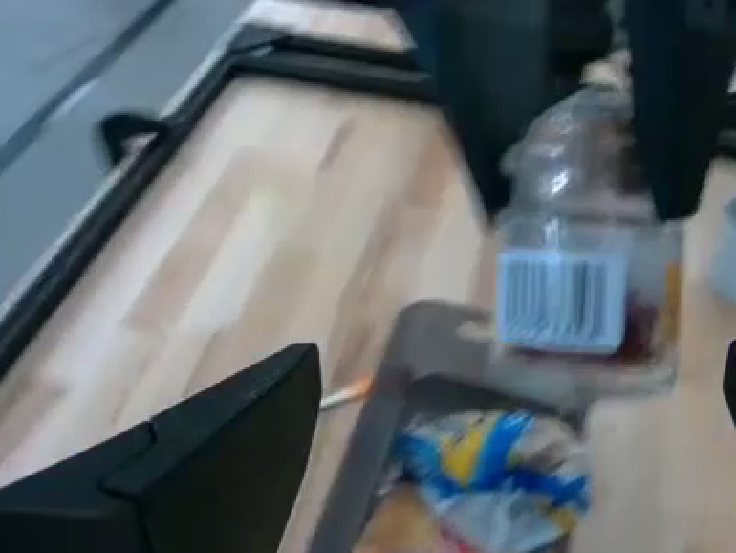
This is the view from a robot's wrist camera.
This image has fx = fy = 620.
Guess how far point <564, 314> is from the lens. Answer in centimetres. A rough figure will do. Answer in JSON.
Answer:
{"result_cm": 11}
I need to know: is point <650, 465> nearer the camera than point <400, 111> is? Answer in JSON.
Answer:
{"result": true}
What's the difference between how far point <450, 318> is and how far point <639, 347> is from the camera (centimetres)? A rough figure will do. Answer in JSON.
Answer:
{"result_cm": 31}
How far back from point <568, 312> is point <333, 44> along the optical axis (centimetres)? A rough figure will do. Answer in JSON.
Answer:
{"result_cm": 63}
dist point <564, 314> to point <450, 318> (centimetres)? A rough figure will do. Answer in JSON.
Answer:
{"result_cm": 31}
